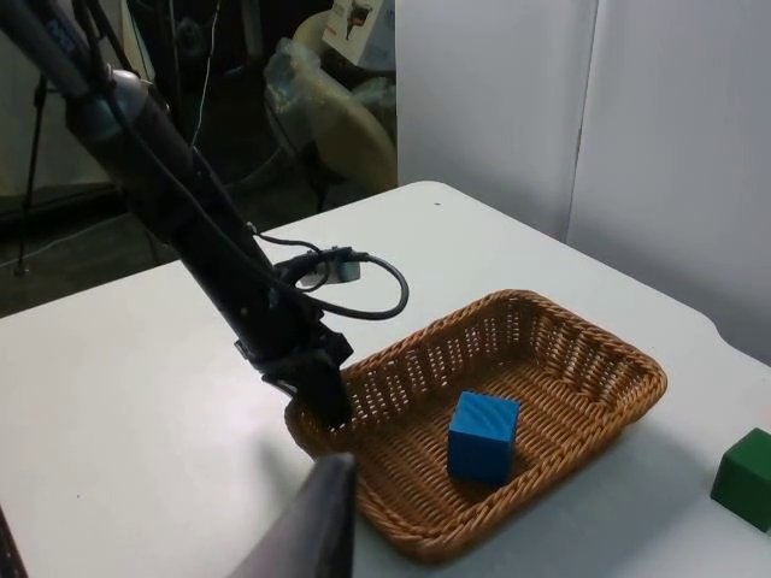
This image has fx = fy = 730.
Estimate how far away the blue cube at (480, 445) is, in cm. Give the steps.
Actual span ≈ 7.2 cm
Edge pixels: (474, 482), (490, 395)
Apparent span = √((490 - 474)² + (482 - 395)²) = 88 px
Depth = focal length · actual span / apparent span = 730 · 7.2 / 88 = 59.7 cm
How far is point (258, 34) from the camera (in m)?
2.531
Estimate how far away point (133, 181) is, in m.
0.484
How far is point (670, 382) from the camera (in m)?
0.736
